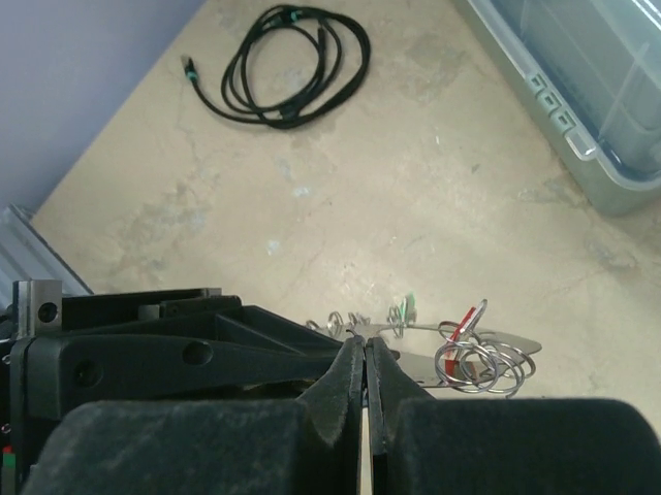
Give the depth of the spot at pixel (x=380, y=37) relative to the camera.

It's about 53.7 cm away.

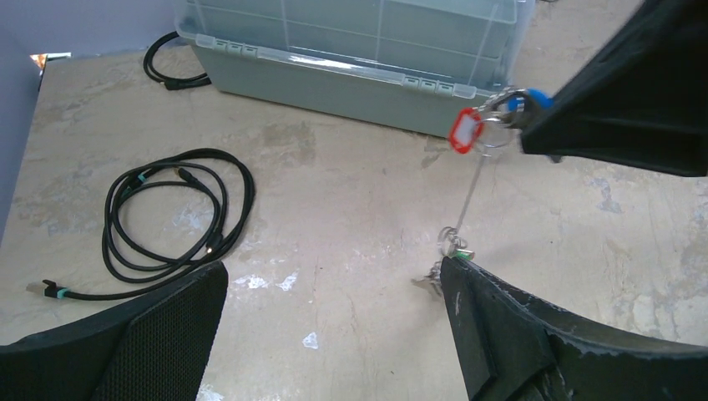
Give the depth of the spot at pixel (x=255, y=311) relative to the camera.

It's about 39.3 cm away.

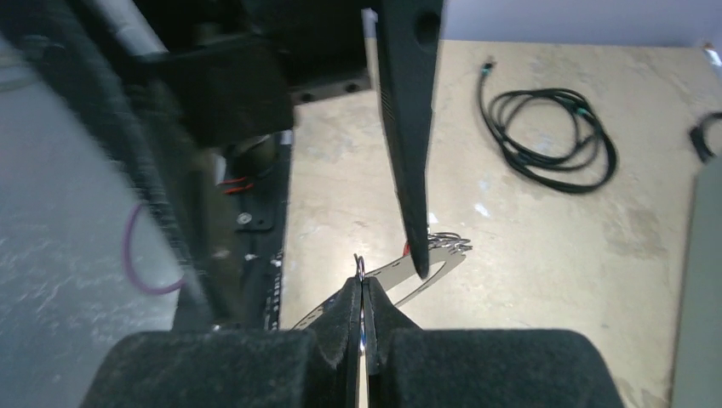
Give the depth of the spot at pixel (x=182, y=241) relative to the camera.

It's about 11.4 cm away.

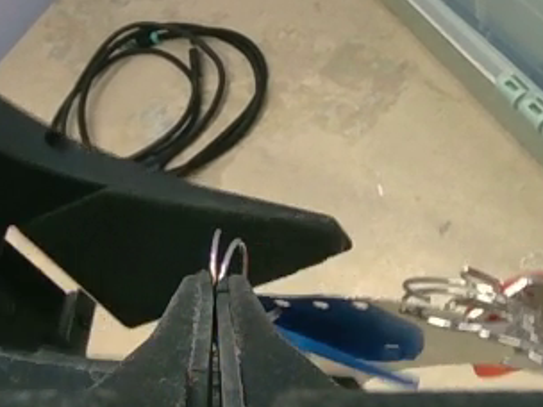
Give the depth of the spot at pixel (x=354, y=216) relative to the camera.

It's about 53.6 cm away.

